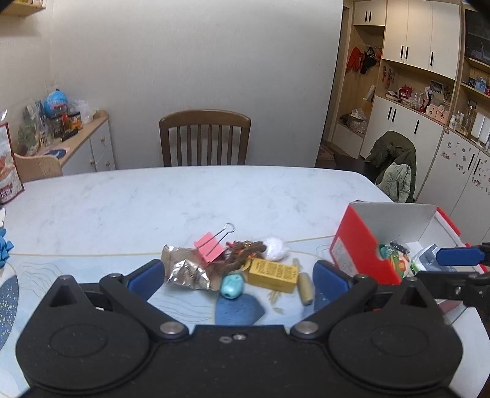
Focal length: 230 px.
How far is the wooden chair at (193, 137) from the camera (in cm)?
112.9
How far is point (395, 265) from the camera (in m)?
0.33
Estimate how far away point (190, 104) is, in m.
1.08
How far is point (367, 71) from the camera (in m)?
2.28
